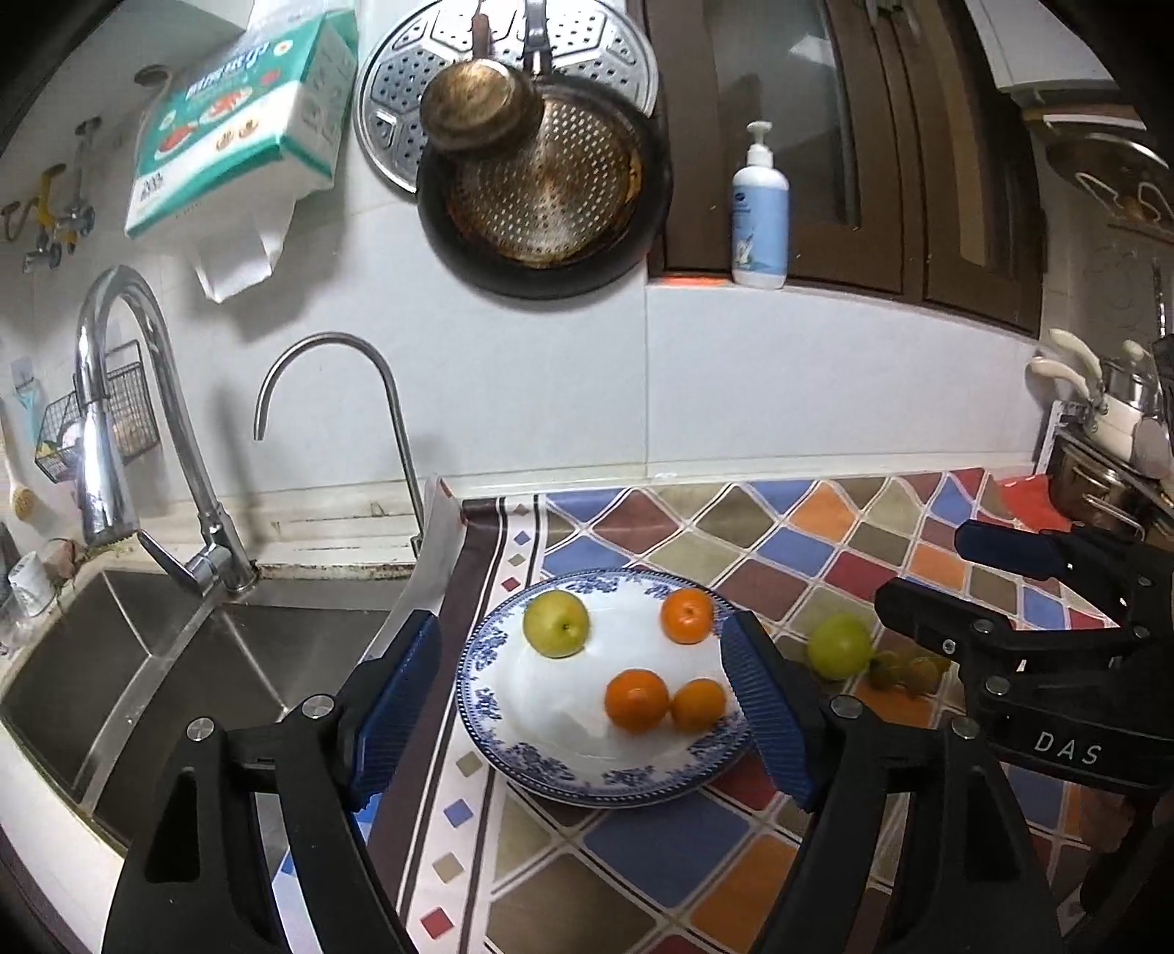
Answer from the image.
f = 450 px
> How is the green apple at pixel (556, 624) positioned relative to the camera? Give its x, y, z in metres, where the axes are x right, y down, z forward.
(-0.017, 0.086, 0.300)
